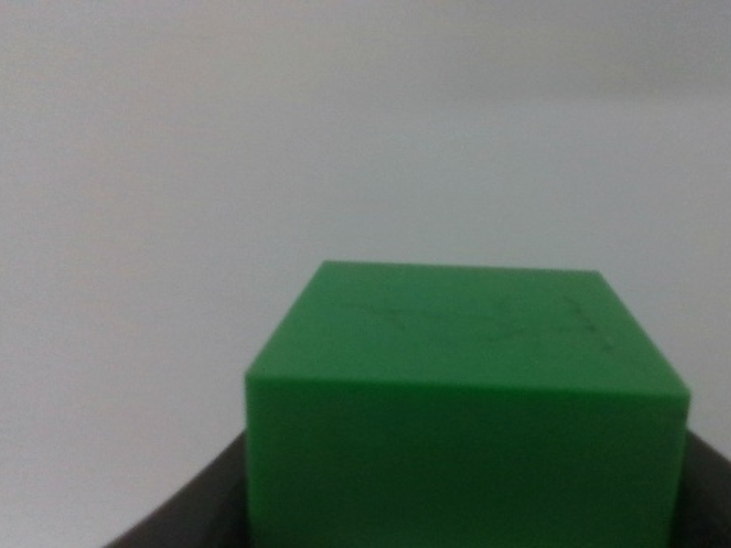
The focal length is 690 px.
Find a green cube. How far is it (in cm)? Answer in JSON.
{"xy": [462, 404], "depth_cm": 8.7}
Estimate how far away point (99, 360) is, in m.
0.223
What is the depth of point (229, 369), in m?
0.221
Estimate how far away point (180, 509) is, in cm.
8.4
